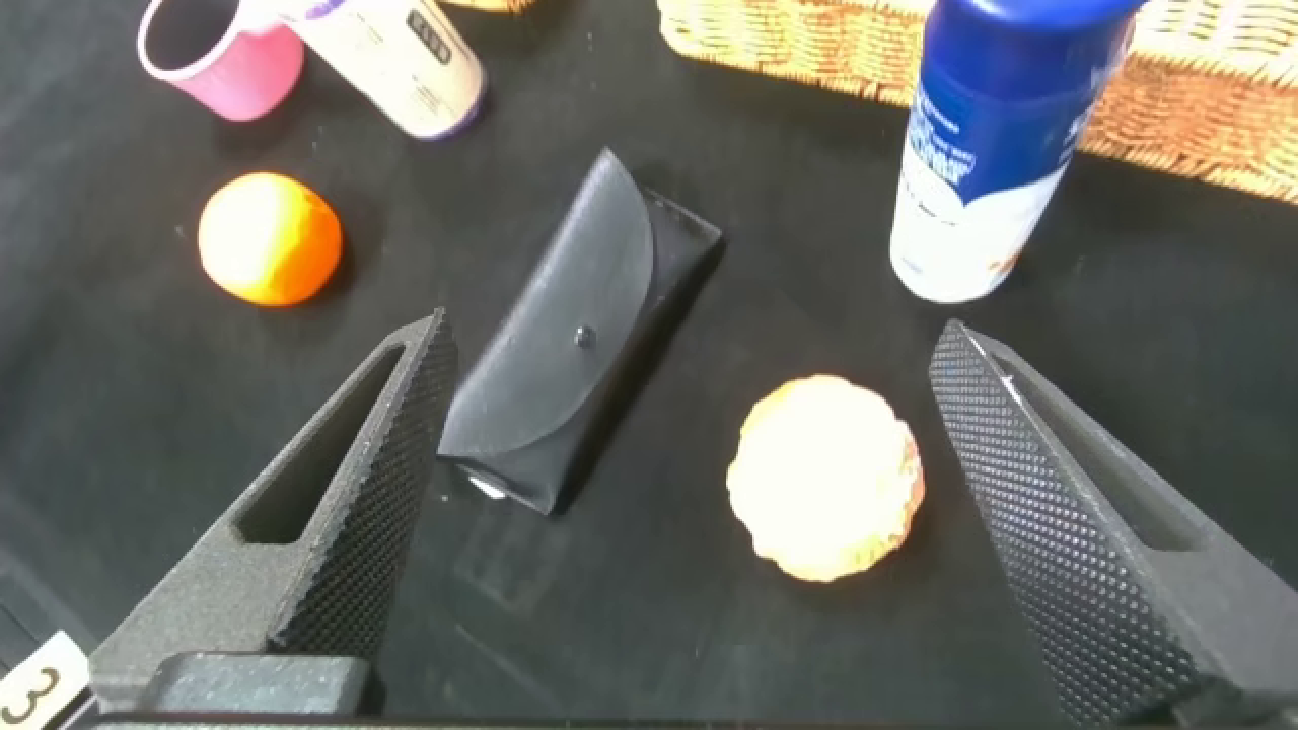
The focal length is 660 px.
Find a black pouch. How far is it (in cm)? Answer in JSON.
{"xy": [633, 244], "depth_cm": 31.1}
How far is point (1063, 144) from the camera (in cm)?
17.6
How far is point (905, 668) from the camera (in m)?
0.254
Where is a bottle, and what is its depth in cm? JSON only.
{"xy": [1021, 59], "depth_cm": 14.6}
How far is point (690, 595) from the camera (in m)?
0.288
